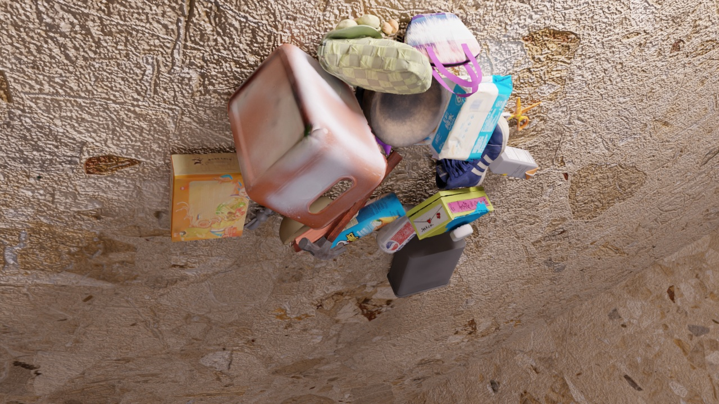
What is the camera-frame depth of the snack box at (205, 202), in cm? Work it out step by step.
Edges: (210, 153), (210, 238)
True span across the view ≈ 16.9 cm
Span in the image = 238 − 153 = 85 px
Focal length ≈ 520 px
Depth = focal length × true span ÷ span in the image = 520 × 16.9 ÷ 85 = 103.4 cm
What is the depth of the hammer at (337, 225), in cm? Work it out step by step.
Edges: (296, 251), (402, 156)
True span across the view ≈ 32.3 cm
Span in the image = √((402 − 296)² + (251 − 156)²) = 142 px
Depth = focal length × true span ÷ span in the image = 520 × 32.3 ÷ 142 = 118.3 cm
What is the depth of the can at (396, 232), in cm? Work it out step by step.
Edges: (378, 245), (412, 225)
True span across the view ≈ 10.5 cm
Span in the image = √((412 − 378)² + (245 − 225)²) = 39 px
Depth = focal length × true span ÷ span in the image = 520 × 10.5 ÷ 39 = 140.0 cm
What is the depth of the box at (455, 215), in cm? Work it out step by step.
Edges: (411, 224), (486, 194)
True span across the view ≈ 20.8 cm
Span in the image = √((486 − 411)² + (224 − 194)²) = 81 px
Depth = focal length × true span ÷ span in the image = 520 × 20.8 ÷ 81 = 133.5 cm
